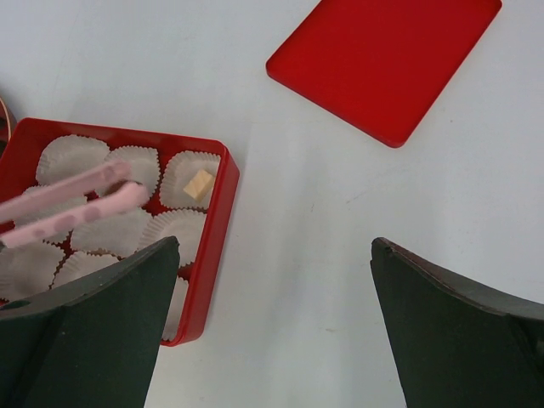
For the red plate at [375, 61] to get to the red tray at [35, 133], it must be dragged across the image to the left.
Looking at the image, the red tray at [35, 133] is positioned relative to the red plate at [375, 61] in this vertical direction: down.
